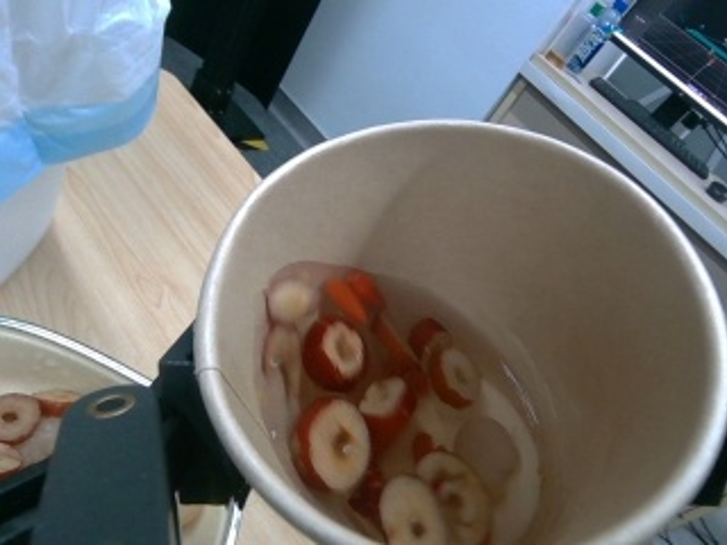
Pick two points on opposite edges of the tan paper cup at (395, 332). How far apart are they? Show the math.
Actual size ~ 7.4 cm
Endpoints: (196, 332), (725, 332)
Size in the image = 725 - 196 = 529 px
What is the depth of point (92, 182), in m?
0.416
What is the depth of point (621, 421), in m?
0.086
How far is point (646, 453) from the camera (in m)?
0.073
